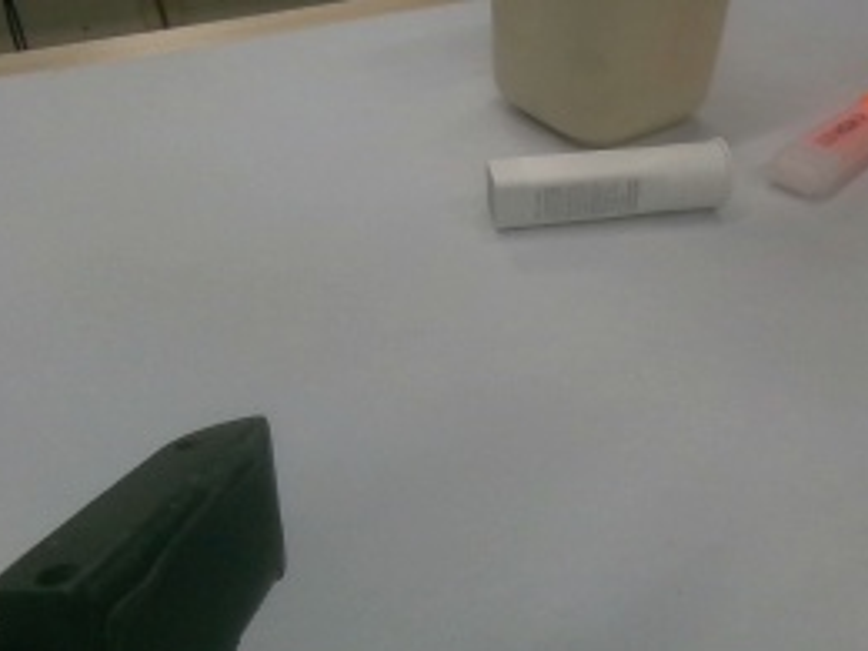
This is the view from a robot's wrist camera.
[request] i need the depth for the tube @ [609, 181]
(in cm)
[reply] about 25.7 cm
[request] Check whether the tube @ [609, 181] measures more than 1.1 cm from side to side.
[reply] yes
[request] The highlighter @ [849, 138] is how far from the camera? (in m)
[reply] about 0.301 m
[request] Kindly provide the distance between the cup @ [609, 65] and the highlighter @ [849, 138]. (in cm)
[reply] about 10.7 cm
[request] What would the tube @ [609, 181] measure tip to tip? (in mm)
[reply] about 89 mm
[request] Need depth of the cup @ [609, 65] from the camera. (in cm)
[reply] about 28.0 cm
